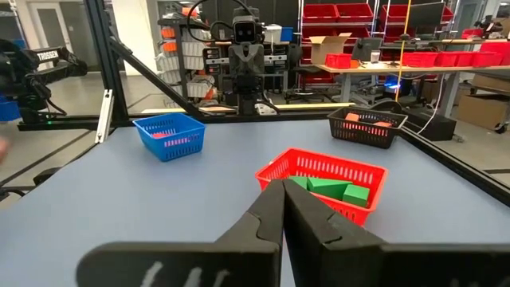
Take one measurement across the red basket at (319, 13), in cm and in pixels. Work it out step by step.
True size ≈ 53.2 cm
Opposite edges: (303, 13), (337, 13)
Size in the image = 337 - 303 = 34 px
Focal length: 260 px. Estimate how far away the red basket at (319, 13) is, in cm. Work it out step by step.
Distance = focal length × true size / size in the image = 260 × 53.2 / 34 = 406.8 cm
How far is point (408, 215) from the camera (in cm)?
34.9
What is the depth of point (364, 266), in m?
0.040
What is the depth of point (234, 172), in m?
0.465
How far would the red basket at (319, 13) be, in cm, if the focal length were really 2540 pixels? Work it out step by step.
Distance = focal length × true size / size in the image = 2540 × 53.2 / 34 = 3974.4 cm
